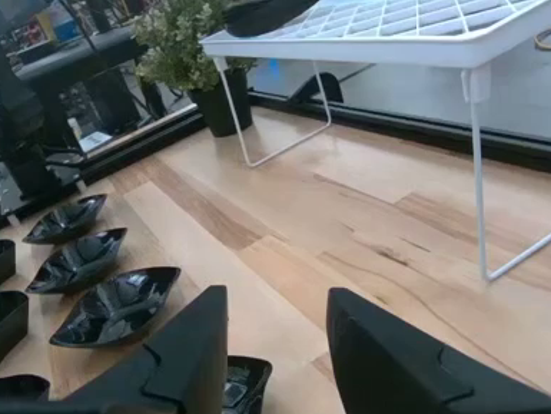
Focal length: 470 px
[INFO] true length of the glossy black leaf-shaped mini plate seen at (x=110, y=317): 3.9 inches.
